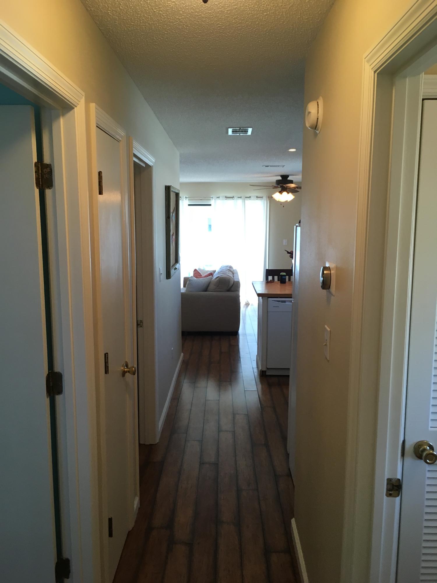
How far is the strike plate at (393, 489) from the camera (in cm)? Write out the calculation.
Edge pixels: (393, 477), (393, 497)
Physical size: about 5.6 cm
Apparent size = 497 - 477 = 20 px
Focal length: about 490 px
Depth = focal length * physical size / apparent size = 490 * 5.6 / 20 = 137.2 cm
